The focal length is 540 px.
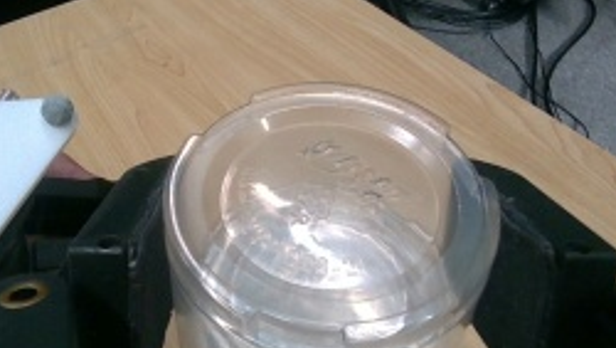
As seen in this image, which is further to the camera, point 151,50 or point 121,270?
point 151,50

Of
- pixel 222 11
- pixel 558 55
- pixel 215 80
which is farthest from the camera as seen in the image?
pixel 558 55

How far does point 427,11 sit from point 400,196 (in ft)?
5.145

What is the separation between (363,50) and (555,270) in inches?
16.08

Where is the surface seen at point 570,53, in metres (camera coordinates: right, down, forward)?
(0.705, -0.327, 1.508)

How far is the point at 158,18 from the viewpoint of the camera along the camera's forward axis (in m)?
0.480

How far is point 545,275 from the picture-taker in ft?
0.244

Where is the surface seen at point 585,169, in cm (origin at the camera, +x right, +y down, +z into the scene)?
(18.9, -0.3, 38.4)

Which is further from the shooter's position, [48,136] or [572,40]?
[572,40]

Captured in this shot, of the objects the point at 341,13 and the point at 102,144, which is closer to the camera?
the point at 102,144

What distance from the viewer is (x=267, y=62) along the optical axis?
1.460 feet

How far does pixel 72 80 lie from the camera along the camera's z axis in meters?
0.416

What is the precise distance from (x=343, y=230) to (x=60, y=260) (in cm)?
10.6

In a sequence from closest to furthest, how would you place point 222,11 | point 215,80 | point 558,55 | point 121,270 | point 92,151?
1. point 121,270
2. point 92,151
3. point 215,80
4. point 222,11
5. point 558,55

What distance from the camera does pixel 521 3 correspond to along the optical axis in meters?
1.549

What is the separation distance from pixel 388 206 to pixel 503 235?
0.018 m

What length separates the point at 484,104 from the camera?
424 mm

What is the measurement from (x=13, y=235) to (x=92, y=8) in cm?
39.9

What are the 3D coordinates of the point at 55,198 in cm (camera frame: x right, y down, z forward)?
(-7.7, 0.7, 15.6)

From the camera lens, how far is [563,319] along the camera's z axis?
0.075m

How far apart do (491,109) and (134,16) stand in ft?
1.048

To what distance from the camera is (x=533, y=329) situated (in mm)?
77

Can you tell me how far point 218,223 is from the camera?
83mm
